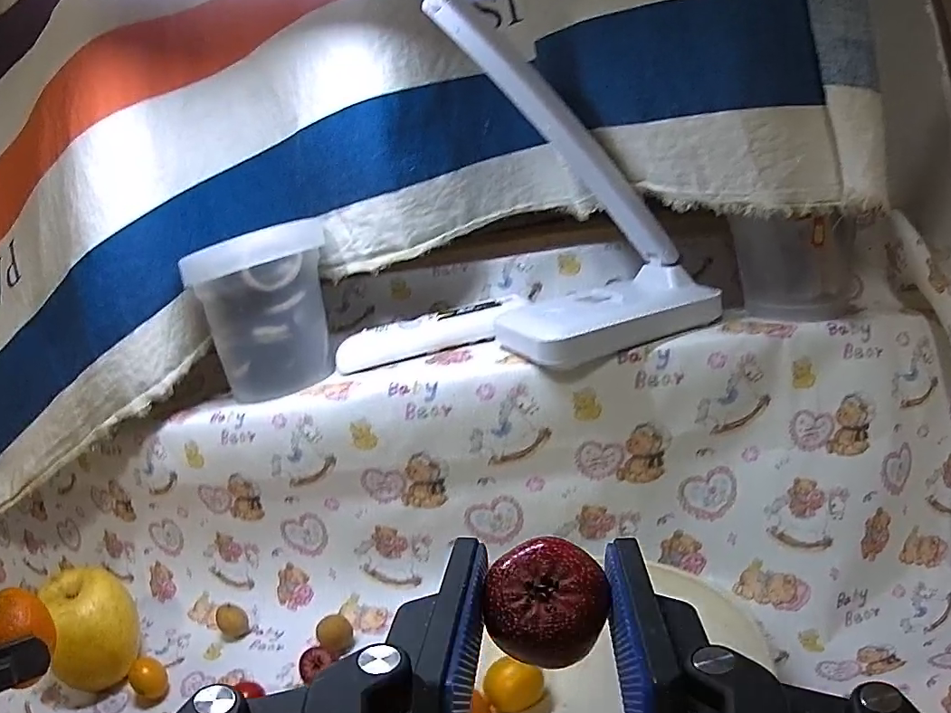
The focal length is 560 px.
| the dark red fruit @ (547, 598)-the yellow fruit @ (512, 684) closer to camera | dark red fruit |
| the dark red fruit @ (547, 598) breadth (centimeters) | 2.6 |
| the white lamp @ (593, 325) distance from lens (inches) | 11.8 |
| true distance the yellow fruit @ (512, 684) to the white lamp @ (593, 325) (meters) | 0.190 |
